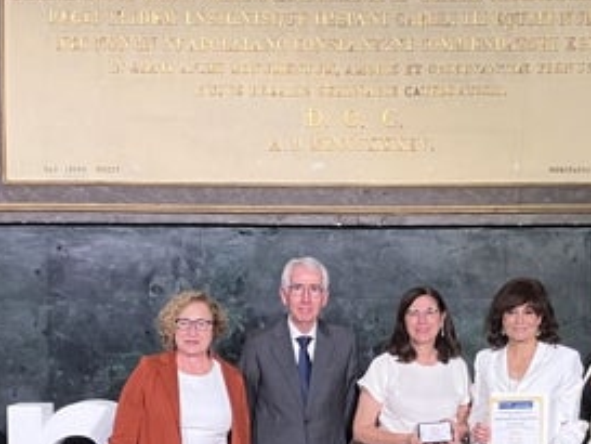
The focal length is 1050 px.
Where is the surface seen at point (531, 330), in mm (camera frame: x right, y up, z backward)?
(832, -381, -3660)

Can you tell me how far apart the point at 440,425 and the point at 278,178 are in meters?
1.50

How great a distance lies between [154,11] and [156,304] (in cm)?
129

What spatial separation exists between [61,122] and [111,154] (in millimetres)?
261

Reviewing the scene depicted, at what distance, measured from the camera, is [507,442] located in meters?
3.59

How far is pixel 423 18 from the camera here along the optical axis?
4.63 meters

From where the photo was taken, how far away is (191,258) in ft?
15.5

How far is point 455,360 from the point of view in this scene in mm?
3763

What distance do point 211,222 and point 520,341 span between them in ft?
5.22

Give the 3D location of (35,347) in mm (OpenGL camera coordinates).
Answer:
(-1155, -563, -4770)

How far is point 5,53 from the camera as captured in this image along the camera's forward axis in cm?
474

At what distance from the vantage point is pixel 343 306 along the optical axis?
15.3ft

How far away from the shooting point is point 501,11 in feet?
15.1

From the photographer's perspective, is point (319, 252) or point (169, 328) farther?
point (319, 252)

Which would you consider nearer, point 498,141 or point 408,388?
point 408,388

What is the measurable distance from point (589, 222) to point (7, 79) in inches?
104

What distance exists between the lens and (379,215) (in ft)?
15.1

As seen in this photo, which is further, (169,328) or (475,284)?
(475,284)

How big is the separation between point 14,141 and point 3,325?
0.82 meters

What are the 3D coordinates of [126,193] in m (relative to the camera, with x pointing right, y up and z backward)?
(-0.74, 0.12, -4.71)

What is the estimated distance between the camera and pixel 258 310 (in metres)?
4.68
